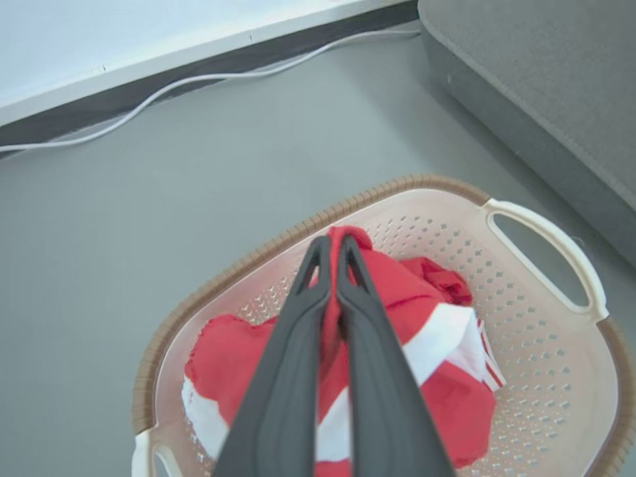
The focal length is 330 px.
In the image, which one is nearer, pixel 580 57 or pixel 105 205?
pixel 580 57

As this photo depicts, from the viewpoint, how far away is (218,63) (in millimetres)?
432

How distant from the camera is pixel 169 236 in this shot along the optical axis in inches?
13.31

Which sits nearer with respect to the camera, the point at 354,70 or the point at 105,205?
the point at 105,205

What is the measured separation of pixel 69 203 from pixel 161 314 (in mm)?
165

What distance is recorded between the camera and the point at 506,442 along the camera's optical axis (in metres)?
0.234

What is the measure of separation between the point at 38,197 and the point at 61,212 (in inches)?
1.34

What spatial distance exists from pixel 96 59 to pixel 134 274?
0.256 m

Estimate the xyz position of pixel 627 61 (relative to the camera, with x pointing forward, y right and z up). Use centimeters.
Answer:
(24.2, 25.0, 14.3)

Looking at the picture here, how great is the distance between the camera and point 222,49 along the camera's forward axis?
0.421 metres

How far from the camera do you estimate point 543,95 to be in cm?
31.0

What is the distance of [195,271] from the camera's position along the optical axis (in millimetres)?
325

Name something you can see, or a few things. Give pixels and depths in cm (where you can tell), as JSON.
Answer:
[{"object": "seat", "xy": [593, 99], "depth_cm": 27.3}, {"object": "basket", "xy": [362, 199], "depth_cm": 22.6}, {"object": "clothing", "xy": [428, 345]}]

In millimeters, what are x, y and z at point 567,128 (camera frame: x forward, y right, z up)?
(304, 243, 108)

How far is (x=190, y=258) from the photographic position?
331 millimetres

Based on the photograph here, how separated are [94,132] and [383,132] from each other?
0.361m

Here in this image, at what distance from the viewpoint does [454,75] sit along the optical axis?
1.316 ft

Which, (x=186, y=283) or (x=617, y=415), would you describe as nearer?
(x=617, y=415)
